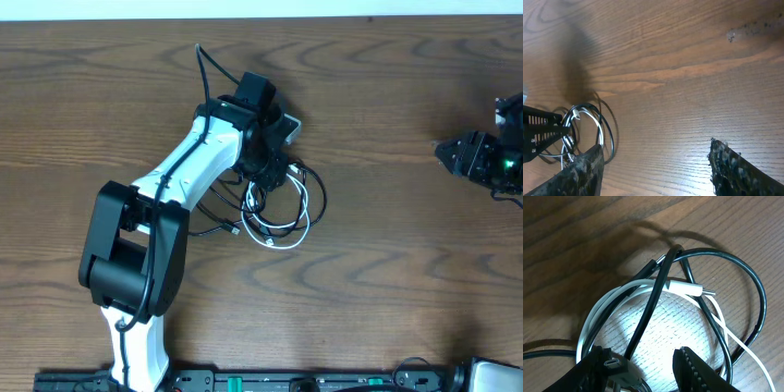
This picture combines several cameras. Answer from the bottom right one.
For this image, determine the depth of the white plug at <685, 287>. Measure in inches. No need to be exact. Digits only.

5

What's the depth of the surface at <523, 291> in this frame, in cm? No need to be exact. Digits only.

11

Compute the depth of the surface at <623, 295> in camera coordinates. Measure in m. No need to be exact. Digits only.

0.11

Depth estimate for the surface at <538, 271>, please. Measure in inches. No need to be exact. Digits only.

4

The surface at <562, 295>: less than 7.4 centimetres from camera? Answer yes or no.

No

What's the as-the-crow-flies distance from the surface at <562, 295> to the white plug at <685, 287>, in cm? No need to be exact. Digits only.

8

